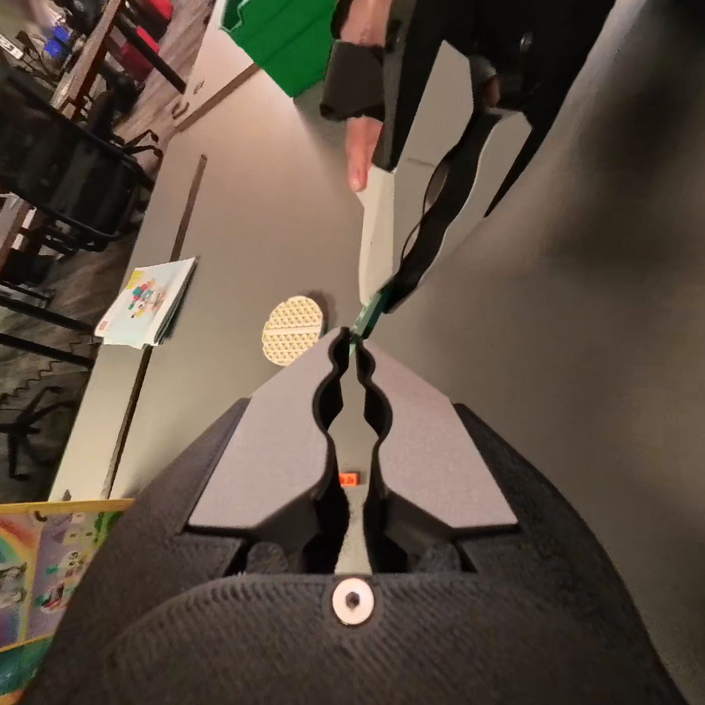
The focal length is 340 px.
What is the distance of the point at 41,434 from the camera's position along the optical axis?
2410mm

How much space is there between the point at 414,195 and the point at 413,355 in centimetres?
11.5

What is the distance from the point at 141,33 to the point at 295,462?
20.539 ft

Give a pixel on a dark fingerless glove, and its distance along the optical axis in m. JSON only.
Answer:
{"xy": [354, 100], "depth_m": 0.142}

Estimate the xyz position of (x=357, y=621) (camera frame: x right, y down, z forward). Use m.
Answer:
(0.001, 0.042, 0.050)

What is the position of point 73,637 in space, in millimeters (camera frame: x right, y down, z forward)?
(-41, 42, 48)

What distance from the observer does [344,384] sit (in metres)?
0.258

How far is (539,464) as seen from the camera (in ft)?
0.559

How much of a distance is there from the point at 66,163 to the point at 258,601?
232.6cm

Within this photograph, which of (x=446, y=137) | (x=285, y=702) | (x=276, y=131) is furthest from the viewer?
(x=276, y=131)

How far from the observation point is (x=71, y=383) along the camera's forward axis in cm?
243.6

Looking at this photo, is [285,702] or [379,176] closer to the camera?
[285,702]

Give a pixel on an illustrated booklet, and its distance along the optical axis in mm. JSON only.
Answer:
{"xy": [146, 302], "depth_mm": 477}

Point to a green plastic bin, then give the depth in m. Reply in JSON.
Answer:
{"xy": [282, 21], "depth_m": 0.380}

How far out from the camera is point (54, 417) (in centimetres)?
237.9

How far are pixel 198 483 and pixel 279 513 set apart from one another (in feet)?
0.066

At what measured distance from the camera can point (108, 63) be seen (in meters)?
4.226

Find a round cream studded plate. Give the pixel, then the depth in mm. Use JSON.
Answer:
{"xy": [292, 330], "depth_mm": 297}

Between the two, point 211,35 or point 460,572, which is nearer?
point 460,572

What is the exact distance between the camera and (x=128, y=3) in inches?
183.70

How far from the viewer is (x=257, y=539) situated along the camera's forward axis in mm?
61
